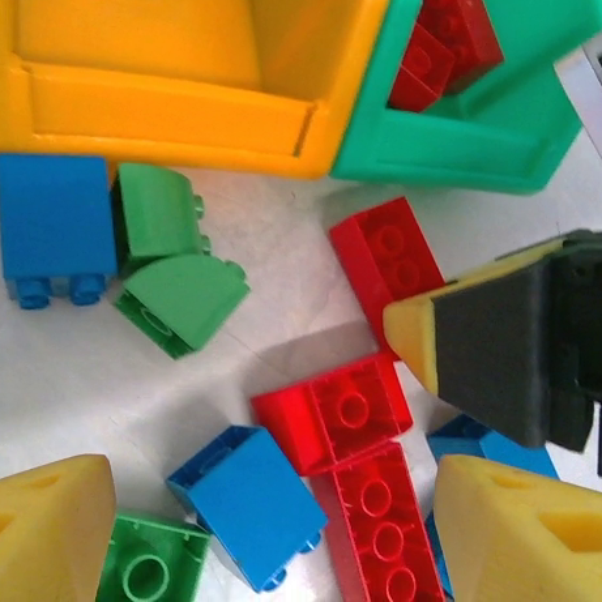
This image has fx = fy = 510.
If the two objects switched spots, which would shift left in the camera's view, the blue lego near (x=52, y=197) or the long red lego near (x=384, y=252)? The long red lego.
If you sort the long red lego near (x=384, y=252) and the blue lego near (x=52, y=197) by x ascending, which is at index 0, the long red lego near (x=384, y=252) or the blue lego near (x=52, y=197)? The blue lego.
